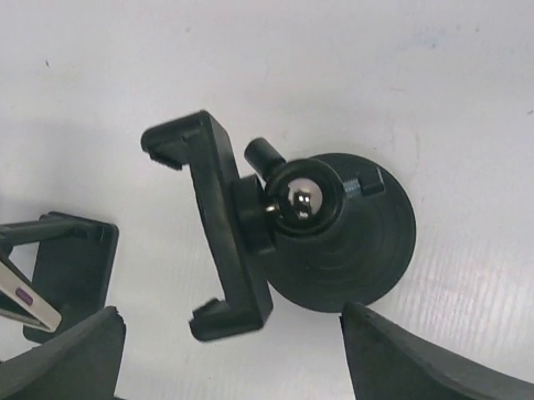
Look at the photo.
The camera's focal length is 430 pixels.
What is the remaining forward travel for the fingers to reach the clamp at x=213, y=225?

1 in more.

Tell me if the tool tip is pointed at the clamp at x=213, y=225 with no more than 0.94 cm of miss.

No

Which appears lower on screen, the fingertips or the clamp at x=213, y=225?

The fingertips are lower in the photo.

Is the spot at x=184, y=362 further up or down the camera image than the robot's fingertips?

The spot at x=184, y=362 is further down in the camera image.

